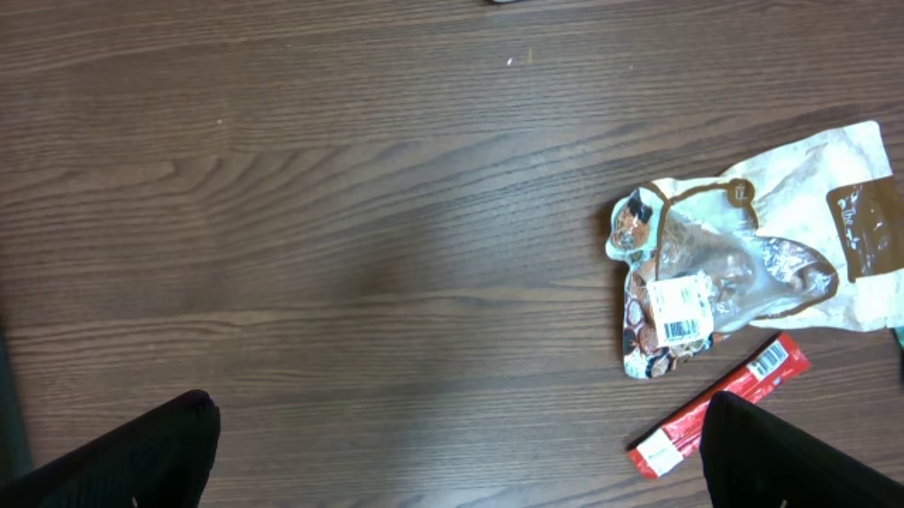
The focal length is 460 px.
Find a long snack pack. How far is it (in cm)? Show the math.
Position in the image: (780, 361)
Edge pixels: (636, 467), (799, 348)
Size in pixels = √((799 - 636)² + (467 - 348)²) = 202 px
Physical size ≈ 16.0 cm
Distance = focal length × physical size / size in pixels = 460 × 16.0 / 202 = 36.4 cm
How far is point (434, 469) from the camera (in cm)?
37.1
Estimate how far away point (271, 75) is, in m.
0.361
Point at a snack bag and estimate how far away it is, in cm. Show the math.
Position in the image: (760, 246)
Edge pixels: (738, 163), (773, 328)
Size in pixels = √((773 - 738)² + (328 - 163)²) = 169 px
Physical size ≈ 13.3 cm
Distance = focal length × physical size / size in pixels = 460 × 13.3 / 169 = 36.2 cm
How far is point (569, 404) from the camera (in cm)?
36.9
